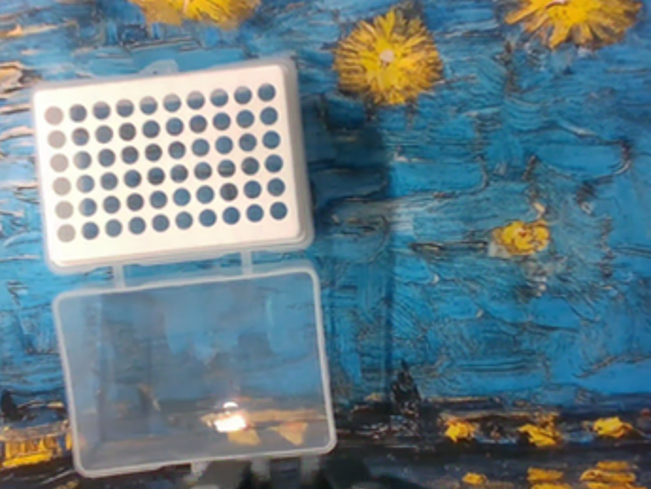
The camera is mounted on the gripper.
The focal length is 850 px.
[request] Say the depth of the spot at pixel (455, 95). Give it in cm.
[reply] About 42.4 centimetres
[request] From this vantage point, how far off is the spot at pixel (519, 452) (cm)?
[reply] About 42.1 centimetres
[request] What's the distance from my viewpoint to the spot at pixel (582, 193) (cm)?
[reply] About 42.2 centimetres
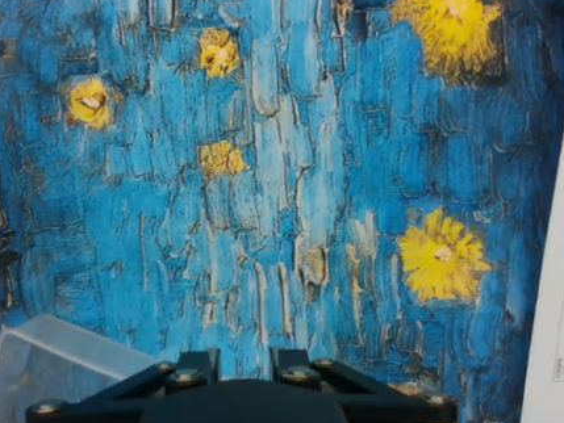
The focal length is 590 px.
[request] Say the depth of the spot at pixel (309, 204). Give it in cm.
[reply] About 31.2 centimetres
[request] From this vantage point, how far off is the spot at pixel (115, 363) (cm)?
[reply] About 29.6 centimetres
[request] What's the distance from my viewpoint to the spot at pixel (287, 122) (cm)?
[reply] About 30.5 centimetres
